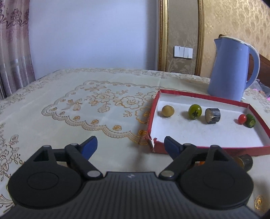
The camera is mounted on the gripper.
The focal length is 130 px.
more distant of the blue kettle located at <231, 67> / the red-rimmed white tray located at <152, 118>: The blue kettle
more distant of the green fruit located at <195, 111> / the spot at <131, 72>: The spot at <131, 72>
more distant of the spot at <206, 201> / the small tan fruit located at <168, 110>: The small tan fruit located at <168, 110>
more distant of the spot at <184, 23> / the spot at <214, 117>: The spot at <184, 23>
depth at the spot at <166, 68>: 968 millimeters
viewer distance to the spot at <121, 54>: 990 millimeters
